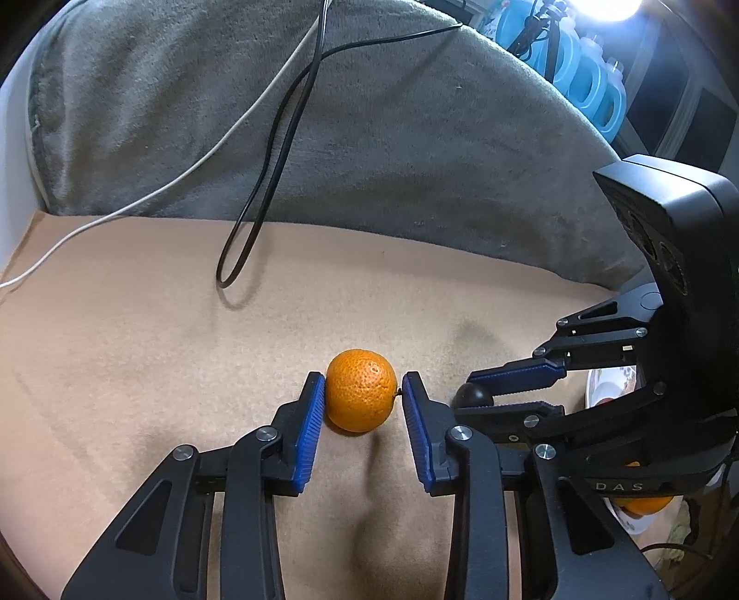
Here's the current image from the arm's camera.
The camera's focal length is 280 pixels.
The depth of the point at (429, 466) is 7.0 centimeters.
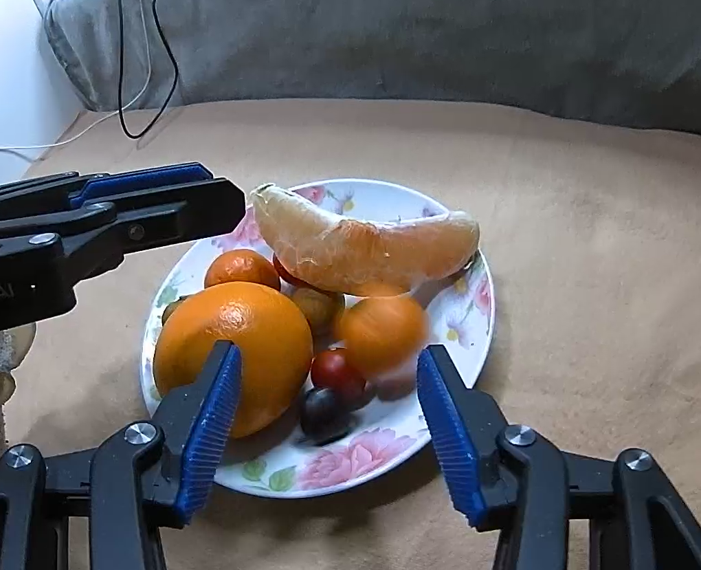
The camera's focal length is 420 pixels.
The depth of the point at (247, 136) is 36.1 centimeters.
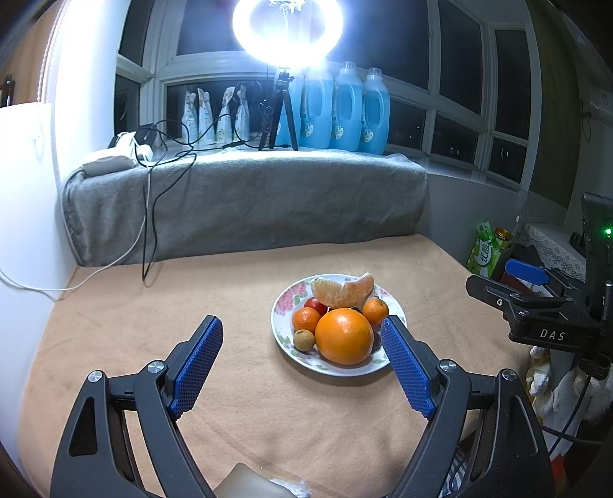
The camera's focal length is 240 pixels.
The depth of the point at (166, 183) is 35.5 centimeters.
